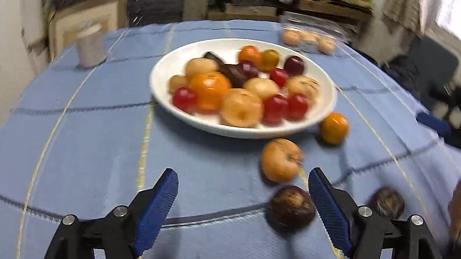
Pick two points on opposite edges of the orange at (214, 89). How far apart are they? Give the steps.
True span ≈ 4.2 cm
Edge pixels: (196, 97), (230, 83)
Span in pixels = √((230 - 196)² + (97 - 83)²) = 37 px
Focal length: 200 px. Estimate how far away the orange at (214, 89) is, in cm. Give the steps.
Distance from the camera = focal length × true span / span in pixels = 200 × 4.2 / 37 = 22.7 cm
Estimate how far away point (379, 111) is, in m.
0.29
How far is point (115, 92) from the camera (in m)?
0.26
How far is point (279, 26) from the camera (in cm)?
60.6
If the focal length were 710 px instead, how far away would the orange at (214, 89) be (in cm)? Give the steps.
Distance from the camera = focal length × true span / span in pixels = 710 × 4.2 / 37 = 80.6 cm
